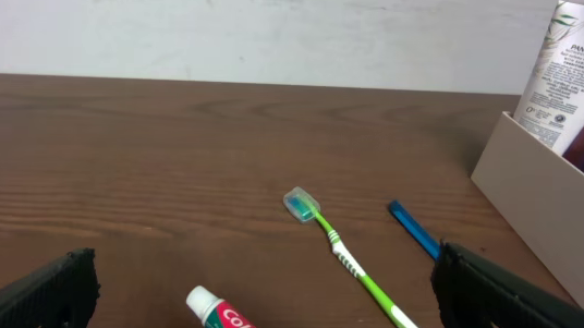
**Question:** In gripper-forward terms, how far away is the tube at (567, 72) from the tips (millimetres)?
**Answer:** 244 millimetres ahead.

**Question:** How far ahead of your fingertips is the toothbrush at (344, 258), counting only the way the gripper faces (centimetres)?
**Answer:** 15.5 centimetres in the pointing direction.

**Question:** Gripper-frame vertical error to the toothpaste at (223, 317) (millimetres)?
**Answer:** You'd move 135 millimetres down.

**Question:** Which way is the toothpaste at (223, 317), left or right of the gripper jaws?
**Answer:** For the toothpaste at (223, 317), it's left.

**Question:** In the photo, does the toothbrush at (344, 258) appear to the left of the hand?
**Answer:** no

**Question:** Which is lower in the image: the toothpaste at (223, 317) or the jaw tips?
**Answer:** In the image, the toothpaste at (223, 317) appears lower than the jaw tips.

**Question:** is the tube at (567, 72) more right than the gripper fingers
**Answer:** yes

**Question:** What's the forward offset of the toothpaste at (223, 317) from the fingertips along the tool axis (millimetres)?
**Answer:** That'd be 86 millimetres.

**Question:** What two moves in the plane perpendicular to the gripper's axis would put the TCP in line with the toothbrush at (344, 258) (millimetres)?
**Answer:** It's 74 millimetres right and 152 millimetres down.

